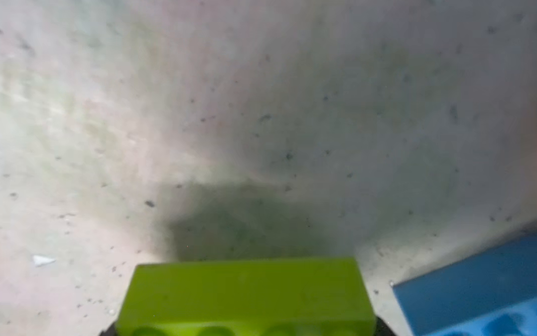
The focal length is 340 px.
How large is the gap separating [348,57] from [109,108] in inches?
2.48

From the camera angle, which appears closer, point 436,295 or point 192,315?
point 192,315

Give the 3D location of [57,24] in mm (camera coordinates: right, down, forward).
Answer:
(-50, -32, 73)

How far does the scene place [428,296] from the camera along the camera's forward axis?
122mm

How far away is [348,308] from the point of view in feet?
0.28

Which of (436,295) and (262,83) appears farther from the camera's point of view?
(436,295)

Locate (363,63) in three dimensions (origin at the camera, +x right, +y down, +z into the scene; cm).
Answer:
(2.3, -2.5, 8.6)

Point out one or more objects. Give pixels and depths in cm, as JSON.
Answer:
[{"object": "lime-green studded plastic brick", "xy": [247, 292], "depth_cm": 8.6}, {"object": "light blue studded brick", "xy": [532, 296], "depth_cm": 11.1}]

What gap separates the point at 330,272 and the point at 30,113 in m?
0.09

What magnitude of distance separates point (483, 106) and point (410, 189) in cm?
2.9

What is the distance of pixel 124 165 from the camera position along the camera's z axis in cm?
9.4

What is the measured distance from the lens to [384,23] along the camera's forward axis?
81mm

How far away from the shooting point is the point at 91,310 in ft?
0.40

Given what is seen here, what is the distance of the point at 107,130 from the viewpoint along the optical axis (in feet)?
0.29

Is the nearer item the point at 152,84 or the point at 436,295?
the point at 152,84

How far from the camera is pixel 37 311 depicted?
12.1cm

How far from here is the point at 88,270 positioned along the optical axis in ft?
0.37

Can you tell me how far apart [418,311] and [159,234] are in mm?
89
